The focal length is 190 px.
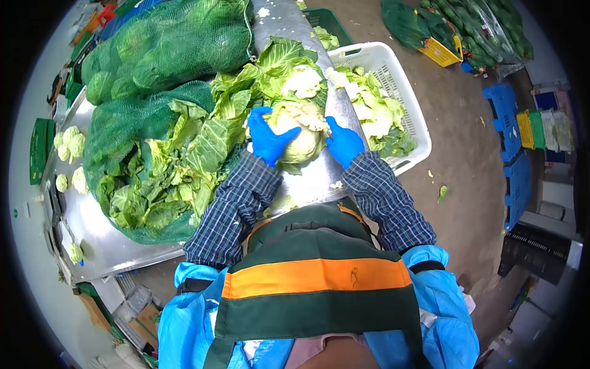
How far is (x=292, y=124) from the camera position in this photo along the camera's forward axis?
15.98 inches

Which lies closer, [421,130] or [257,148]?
[257,148]

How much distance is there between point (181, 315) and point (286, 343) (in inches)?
4.48

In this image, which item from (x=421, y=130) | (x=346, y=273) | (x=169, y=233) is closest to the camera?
(x=346, y=273)

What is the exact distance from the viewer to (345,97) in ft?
1.749

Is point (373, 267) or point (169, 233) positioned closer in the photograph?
point (373, 267)

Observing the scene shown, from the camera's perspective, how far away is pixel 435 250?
237 mm

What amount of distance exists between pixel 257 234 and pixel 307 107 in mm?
325

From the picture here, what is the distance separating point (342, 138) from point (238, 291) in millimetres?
344

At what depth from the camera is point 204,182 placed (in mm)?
507

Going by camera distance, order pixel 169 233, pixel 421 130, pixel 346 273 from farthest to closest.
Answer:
pixel 421 130 → pixel 169 233 → pixel 346 273

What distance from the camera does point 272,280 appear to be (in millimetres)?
191

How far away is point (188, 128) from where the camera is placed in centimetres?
47.6

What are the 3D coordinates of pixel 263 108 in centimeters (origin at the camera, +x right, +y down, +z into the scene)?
(-7.0, -16.5, 38.9)

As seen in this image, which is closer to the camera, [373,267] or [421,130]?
[373,267]

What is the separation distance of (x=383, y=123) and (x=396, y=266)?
728 mm

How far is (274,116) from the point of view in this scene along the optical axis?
0.399 meters

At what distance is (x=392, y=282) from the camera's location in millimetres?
174

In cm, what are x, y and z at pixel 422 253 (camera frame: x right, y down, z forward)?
(20.4, 10.9, 24.0)

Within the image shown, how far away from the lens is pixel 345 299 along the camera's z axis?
15.8 centimetres

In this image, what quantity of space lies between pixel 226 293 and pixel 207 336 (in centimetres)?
6.3

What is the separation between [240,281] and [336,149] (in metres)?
0.319

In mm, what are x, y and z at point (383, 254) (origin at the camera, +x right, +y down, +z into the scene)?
(117, 93, 222)
